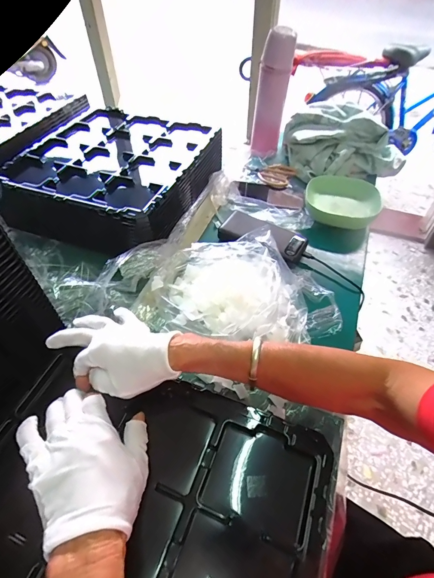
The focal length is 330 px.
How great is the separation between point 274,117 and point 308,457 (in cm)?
69.3

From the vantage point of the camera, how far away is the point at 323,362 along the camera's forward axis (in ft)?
1.062

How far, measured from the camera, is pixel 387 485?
3.307 feet

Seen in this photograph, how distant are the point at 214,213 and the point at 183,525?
1.704 feet

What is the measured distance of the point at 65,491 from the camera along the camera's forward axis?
0.264 metres

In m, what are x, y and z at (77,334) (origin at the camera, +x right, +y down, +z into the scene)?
(-0.157, 0.051, 0.370)

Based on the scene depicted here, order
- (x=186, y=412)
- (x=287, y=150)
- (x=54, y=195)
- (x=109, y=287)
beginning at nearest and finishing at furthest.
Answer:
1. (x=186, y=412)
2. (x=109, y=287)
3. (x=54, y=195)
4. (x=287, y=150)

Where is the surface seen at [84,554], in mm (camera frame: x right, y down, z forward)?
(-95, 191, 235)

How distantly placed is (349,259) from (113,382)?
0.461 m

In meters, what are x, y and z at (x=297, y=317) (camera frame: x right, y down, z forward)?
(0.117, 0.041, 0.474)

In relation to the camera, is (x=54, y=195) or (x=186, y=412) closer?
(x=186, y=412)

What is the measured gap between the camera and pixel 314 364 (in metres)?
0.325

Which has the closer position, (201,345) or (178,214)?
(201,345)

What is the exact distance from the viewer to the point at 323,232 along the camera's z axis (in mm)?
642

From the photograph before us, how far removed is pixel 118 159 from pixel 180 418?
0.548 metres

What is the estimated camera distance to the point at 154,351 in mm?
325

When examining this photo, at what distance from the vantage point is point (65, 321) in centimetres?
51.4

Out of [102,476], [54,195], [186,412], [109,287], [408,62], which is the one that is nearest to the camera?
[102,476]

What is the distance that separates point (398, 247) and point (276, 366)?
1.691m

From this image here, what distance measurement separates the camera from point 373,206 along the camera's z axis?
65.7cm

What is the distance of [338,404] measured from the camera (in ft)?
1.084

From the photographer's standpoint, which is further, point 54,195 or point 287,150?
point 287,150

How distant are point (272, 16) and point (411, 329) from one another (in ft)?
4.093
